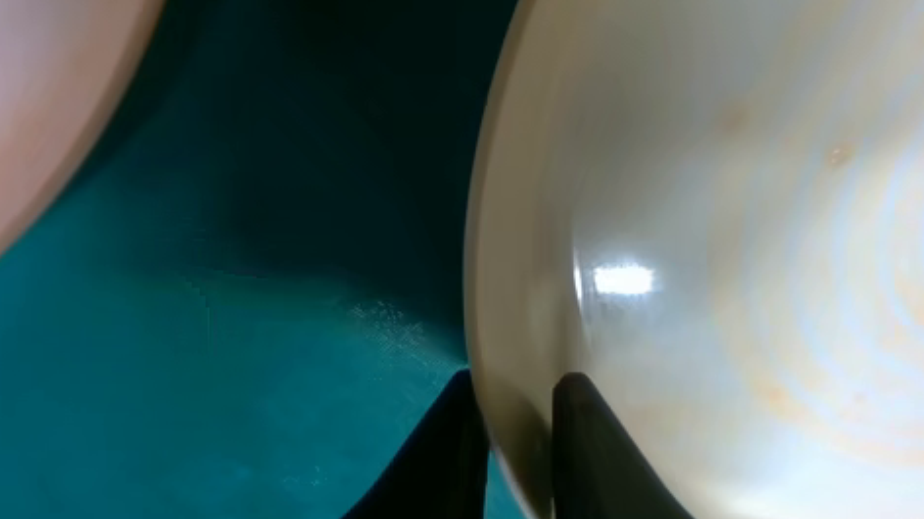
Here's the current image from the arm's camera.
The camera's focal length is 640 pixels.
pixel of the tray: <284, 216>
alignment offset from the tool axis to the white plate seen at <832, 216>: 48 millimeters to the right / 25 millimeters up
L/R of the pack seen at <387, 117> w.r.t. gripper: can't see any pack
